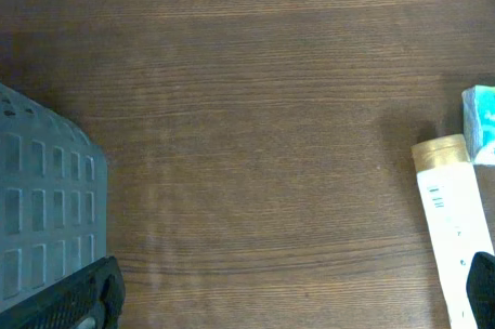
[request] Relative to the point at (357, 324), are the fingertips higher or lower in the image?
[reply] Higher.
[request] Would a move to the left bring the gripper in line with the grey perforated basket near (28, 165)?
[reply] yes
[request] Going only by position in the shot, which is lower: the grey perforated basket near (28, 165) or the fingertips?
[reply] The fingertips.
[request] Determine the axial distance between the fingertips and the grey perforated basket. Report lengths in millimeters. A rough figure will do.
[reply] Approximately 124 mm.
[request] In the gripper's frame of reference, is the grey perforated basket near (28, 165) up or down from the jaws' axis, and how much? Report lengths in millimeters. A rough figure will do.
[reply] Down by 34 mm.
